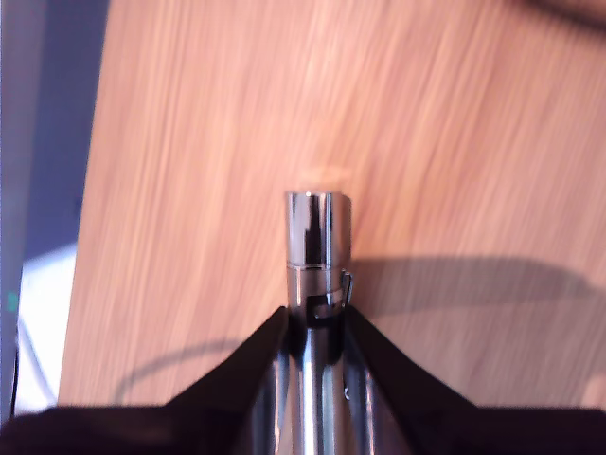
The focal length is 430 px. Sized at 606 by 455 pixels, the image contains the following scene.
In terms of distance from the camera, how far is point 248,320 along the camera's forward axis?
0.151 m

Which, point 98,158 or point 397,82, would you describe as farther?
point 98,158

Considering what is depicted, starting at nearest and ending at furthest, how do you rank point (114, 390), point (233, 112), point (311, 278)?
point (311, 278) → point (233, 112) → point (114, 390)

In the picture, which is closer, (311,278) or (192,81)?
(311,278)

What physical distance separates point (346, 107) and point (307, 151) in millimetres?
18

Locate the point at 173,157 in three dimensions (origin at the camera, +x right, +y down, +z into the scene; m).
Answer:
(-0.046, -0.024, 0.148)

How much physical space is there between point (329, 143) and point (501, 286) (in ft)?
0.229

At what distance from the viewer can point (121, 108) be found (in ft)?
0.488

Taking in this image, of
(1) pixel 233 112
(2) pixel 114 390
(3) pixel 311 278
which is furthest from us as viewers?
(2) pixel 114 390

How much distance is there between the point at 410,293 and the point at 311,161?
0.175ft

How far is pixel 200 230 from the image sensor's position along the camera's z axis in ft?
0.491

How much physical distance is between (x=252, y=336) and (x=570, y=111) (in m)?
0.109

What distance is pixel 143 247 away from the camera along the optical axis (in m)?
0.155

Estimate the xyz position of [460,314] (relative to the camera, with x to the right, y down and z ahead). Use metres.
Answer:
(0.048, 0.028, 0.137)

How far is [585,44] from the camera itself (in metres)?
0.120

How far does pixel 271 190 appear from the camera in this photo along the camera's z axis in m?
0.143

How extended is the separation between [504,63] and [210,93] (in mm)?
90

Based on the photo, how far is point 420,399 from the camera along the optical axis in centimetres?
8.0

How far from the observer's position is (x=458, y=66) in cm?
12.7

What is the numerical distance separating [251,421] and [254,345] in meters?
0.023

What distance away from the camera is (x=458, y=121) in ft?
0.425

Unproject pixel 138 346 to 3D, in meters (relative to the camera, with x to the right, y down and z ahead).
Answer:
(-0.063, 0.044, 0.160)

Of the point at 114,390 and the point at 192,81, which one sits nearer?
the point at 192,81
